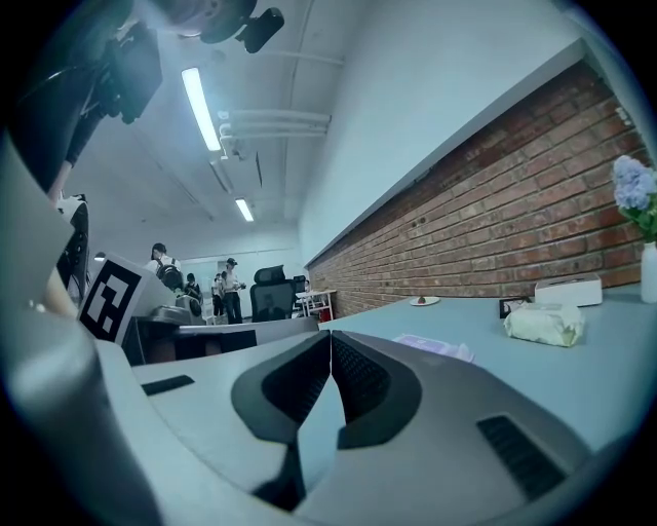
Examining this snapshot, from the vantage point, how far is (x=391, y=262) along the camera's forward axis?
1115 millimetres

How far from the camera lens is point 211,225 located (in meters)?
4.22

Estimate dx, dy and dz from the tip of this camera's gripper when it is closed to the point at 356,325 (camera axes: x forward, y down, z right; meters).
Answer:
(0.511, 0.225, 0.110)

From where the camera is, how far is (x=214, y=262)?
412.9cm

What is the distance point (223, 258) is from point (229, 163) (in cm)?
326.3

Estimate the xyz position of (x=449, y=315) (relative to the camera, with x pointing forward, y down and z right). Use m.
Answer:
(0.461, 0.205, 0.420)

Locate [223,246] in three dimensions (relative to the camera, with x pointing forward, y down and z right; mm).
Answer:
(4266, -407, -3417)

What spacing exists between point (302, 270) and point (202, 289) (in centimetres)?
321.7

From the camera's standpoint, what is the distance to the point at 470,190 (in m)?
0.51

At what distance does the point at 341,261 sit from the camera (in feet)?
6.88

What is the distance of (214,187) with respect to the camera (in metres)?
2.94

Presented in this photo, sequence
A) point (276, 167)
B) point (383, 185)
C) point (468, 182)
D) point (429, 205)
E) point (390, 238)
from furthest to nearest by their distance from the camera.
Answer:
point (276, 167) → point (390, 238) → point (383, 185) → point (429, 205) → point (468, 182)

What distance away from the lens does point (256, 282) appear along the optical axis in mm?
1416

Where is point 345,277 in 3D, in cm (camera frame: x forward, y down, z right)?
(201.5, 24.8, 17.3)

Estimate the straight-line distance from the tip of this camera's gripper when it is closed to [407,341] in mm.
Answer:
243

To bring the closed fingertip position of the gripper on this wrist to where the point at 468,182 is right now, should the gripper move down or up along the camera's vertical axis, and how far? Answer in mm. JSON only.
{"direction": "up", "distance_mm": 388}

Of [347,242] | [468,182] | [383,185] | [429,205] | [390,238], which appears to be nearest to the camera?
[468,182]

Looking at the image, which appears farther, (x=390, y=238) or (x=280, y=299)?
(x=280, y=299)

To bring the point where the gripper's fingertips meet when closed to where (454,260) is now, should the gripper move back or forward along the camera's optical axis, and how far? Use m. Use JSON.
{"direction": "forward", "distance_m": 0.535}

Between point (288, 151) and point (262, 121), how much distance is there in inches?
36.19

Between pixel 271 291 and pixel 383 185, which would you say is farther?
pixel 271 291

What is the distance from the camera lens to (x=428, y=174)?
69.4 cm

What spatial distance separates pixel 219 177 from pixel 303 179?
1.66 meters

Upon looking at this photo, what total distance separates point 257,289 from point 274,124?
185.0 centimetres

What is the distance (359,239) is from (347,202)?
0.39 m

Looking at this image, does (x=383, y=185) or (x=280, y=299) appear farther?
(x=280, y=299)

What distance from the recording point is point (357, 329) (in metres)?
0.56
